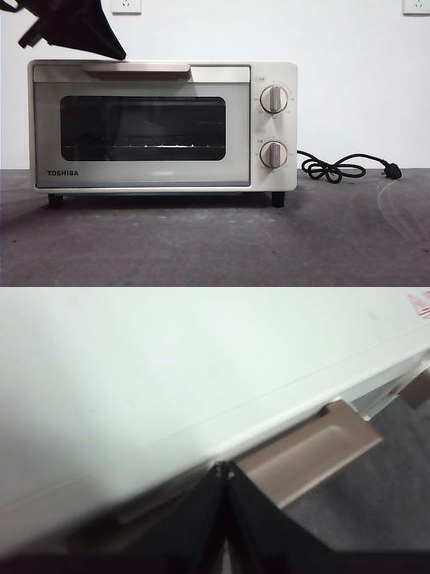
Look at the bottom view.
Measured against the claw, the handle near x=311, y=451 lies right.
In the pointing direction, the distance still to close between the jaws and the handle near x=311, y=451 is 4 cm.
